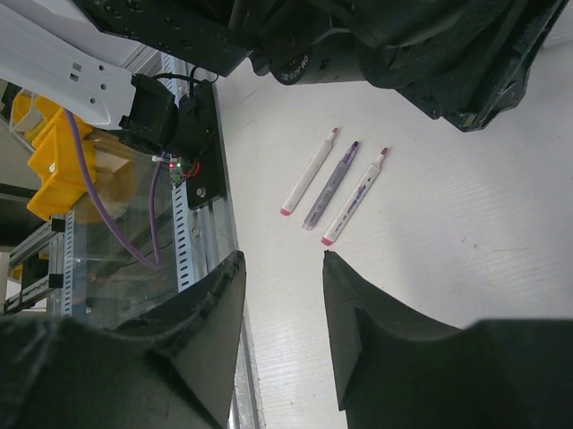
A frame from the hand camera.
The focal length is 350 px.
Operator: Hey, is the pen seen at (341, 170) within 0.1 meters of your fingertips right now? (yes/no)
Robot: No
